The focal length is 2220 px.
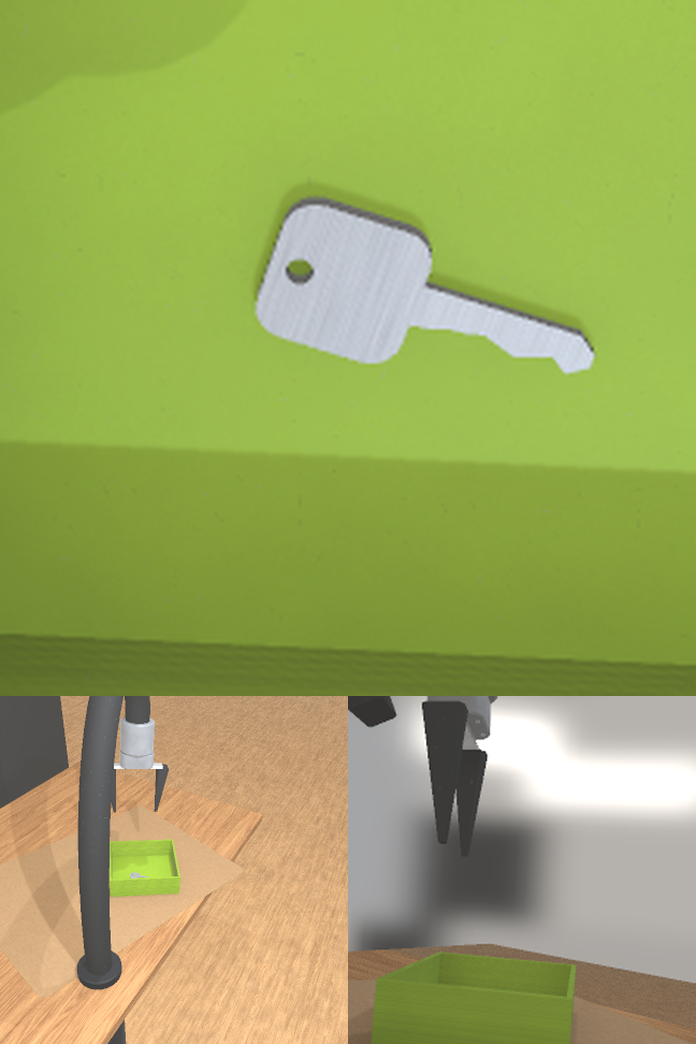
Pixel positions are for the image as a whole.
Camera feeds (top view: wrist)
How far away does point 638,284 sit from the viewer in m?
0.32

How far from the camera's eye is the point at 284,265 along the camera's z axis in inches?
12.64

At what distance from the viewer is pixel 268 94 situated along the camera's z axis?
31.2cm

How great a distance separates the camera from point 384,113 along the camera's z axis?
1.026 ft

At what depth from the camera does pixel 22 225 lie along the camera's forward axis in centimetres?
32.3
